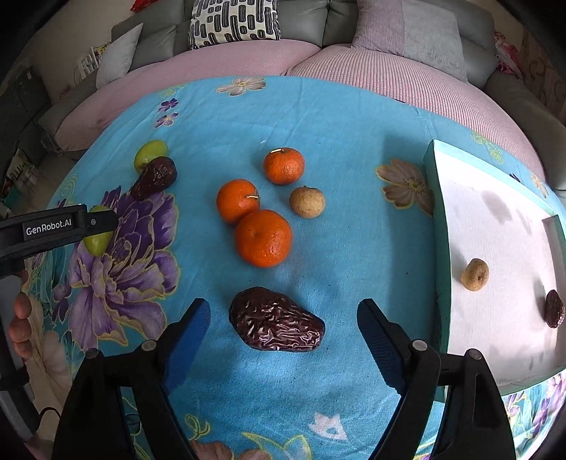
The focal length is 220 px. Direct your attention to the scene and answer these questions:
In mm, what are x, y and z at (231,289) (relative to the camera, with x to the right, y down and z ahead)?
(-35, 32, 145)

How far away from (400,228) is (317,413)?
0.494 feet

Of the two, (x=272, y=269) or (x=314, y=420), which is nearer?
(x=314, y=420)

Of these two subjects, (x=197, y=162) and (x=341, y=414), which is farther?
(x=197, y=162)

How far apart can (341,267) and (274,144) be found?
148mm

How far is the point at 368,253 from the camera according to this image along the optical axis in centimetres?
14.9

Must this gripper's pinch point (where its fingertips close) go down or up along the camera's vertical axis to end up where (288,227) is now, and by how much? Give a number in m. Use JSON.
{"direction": "up", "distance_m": 0.047}

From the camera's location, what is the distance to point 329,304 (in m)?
0.136

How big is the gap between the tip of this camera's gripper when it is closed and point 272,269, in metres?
0.029

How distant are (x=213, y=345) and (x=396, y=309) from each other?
12.6 cm

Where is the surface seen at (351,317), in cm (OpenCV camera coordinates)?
(4.5, 4.8, 13.0)

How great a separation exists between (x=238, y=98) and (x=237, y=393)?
35.7cm

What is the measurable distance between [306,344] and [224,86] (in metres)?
0.396

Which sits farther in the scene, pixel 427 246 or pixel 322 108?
pixel 322 108

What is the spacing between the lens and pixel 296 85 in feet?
0.914

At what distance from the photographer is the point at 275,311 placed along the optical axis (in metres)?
0.111

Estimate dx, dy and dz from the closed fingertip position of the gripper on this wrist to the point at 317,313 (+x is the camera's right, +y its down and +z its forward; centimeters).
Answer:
(2.2, 0.9, 0.5)

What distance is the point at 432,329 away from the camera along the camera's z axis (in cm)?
11.7

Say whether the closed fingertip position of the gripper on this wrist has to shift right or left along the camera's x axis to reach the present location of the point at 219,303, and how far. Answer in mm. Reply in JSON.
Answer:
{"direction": "left", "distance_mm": 44}

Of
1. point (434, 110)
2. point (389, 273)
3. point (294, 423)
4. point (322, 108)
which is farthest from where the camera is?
point (434, 110)

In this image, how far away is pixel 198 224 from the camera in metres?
0.171

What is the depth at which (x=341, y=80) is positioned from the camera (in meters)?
0.326

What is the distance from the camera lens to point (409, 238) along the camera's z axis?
0.501 feet

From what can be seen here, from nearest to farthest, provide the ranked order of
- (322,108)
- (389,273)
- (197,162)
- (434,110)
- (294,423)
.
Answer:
(294,423)
(389,273)
(197,162)
(322,108)
(434,110)

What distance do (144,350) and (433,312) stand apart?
17.3cm

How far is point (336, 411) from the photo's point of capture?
103mm

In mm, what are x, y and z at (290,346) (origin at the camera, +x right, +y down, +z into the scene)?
(5, 58, 111)
